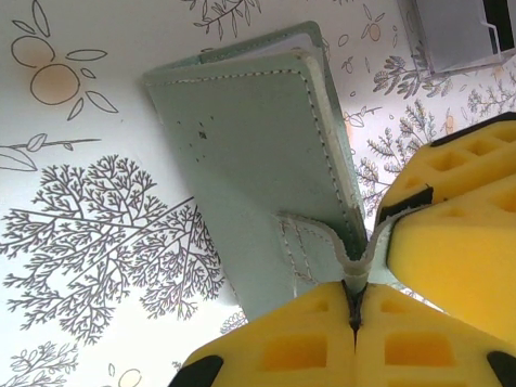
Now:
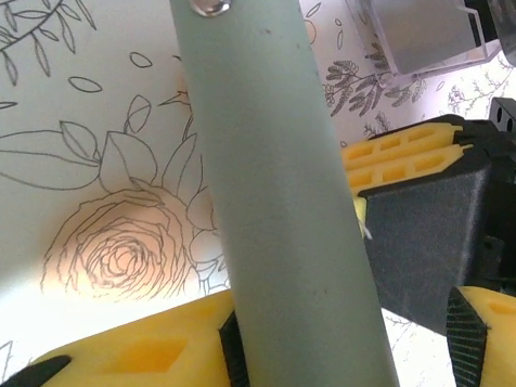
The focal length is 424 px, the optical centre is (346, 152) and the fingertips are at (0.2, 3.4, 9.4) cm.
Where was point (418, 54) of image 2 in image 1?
[451, 56]
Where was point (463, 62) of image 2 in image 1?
[484, 64]
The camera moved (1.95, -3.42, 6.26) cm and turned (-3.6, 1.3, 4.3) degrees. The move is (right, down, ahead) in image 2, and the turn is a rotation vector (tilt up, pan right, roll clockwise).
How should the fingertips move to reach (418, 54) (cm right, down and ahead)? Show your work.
Match in image 1: (451, 56)
Lens distortion: small
Corrected for the turn = (451, 56) rotated by (3.6, -1.3, -4.3) degrees = (434, 21)
Disparity in y = 21 - 54 = -33 px
Pixels from centre = 21 - 152 = -131 px
Depth = (focal length × move down - pixels from centre × move ahead) / disparity = (424 × (-3.42) - (-131) × 6.26) / (-33) = (-1450.08 - (-820.06)) / (-33) = -630.02 / (-33) = 19.1 cm
Right of the camera = (x - centre x) × depth / focal length = (418 - 346) × 19.1 / 424 = 3.2 cm
Down from the camera = (y - centre y) × depth / focal length = (54 - 152) × 19.1 / 424 = -4.4 cm
From the fingertips = (right, down, depth) - fingertips = (3.2, -4.4, 19.1) - (0.2, 3.4, 9.4) = (3.0, -7.8, 9.7) cm
Between the fingers? no
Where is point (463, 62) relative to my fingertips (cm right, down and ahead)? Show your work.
Match in image 1: (484, 64)
Lens distortion: small
Corrected for the turn = (484, 64) rotated by (3.6, -1.3, -4.3) degrees = (468, 27)
Disparity in y = 27 - 62 = -35 px
Pixels from centre = 27 - 152 = -125 px
Depth = (focal length × move down - pixels from centre × move ahead) / disparity = (424 × (-3.42) - (-125) × 6.26) / (-35) = (-1450.08 - (-782.5)) / (-35) = -667.58 / (-35) = 19.1 cm
Right of the camera = (x - centre x) × depth / focal length = (463 - 346) × 19.1 / 424 = 5.3 cm
Down from the camera = (y - centre y) × depth / focal length = (62 - 152) × 19.1 / 424 = -4.1 cm
From the fingertips = (right, down, depth) - fingertips = (5.3, -4.1, 19.1) - (0.2, 3.4, 9.4) = (5.1, -7.5, 9.7) cm
Between the fingers? no
